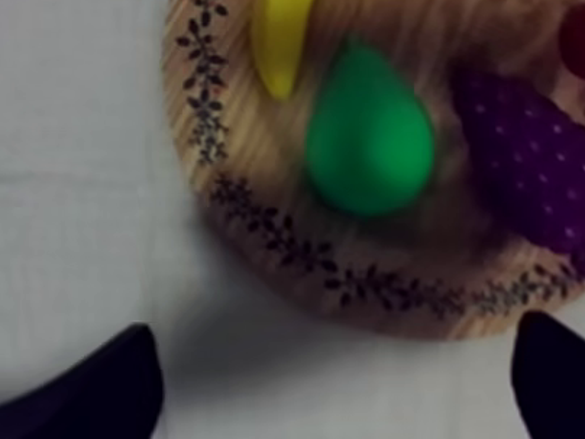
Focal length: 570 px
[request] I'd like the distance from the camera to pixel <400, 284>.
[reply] Depth: 292 mm.
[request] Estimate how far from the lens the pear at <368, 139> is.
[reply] Around 240 mm.
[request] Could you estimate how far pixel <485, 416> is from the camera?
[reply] The depth is 310 mm.
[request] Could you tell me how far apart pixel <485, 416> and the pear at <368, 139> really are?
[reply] ~187 mm
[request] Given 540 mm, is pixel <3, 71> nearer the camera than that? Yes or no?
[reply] yes
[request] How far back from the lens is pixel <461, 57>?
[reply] 285 mm or so.
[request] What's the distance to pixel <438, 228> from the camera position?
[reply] The camera is 293 mm from pixel <438, 228>.
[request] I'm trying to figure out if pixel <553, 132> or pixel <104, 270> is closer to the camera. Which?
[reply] Closer: pixel <553, 132>
